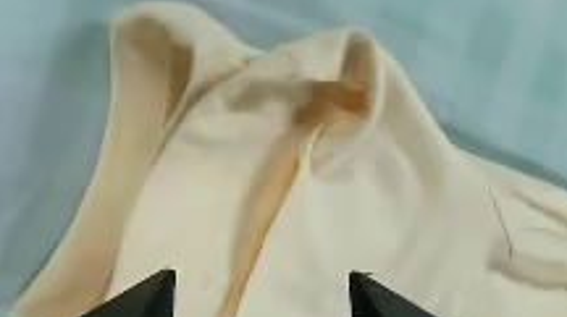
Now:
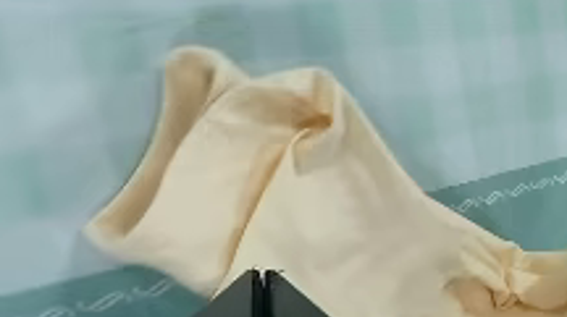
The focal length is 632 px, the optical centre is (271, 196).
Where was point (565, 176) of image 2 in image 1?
out of view
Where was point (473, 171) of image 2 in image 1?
out of view
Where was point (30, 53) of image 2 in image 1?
[411, 162]
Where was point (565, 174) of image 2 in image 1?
out of view
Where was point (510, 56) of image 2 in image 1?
out of view
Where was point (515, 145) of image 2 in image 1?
out of view
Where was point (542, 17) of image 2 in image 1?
out of view
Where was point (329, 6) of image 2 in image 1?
out of view
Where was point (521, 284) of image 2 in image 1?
out of view
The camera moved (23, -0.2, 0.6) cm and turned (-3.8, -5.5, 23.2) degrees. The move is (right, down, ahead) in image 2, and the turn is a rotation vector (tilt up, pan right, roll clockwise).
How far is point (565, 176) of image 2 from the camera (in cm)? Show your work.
Match in image 1: out of view, so can't triangulate
Depth by eye ≈ 59.6 cm
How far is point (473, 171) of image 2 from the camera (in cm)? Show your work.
Match in image 1: out of view, so can't triangulate
Depth by eye ≈ 53.4 cm
